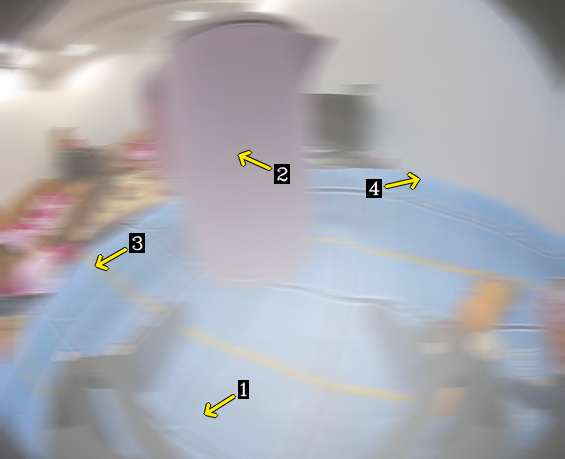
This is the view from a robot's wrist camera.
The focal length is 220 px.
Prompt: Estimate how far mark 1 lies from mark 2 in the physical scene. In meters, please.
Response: 0.176 meters

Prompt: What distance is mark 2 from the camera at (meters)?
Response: 0.135 meters

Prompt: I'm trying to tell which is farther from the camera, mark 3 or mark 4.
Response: mark 4

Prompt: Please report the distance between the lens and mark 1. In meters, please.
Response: 0.105 meters

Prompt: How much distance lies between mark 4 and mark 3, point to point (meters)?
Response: 0.427 meters

